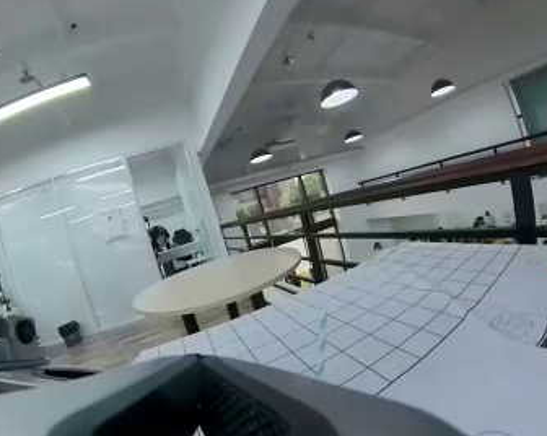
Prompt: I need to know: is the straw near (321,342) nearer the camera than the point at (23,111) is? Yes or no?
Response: Yes

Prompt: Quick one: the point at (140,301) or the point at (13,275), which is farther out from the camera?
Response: The more distant is the point at (13,275).

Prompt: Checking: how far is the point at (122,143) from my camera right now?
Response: 3.0 m or so.

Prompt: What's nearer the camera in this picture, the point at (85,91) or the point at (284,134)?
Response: The point at (85,91), by the look of it.

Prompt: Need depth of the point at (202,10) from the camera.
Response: Roughly 1.9 m from the viewpoint.

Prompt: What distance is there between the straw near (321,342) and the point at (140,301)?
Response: About 1.1 m apart.

